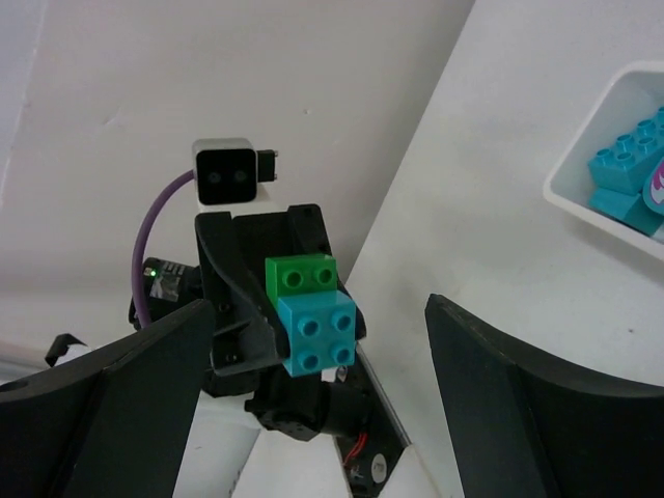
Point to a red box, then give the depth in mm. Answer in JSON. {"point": null, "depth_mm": null}
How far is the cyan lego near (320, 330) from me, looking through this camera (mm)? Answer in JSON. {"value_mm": 179}
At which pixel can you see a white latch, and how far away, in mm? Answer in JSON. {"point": null, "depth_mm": null}
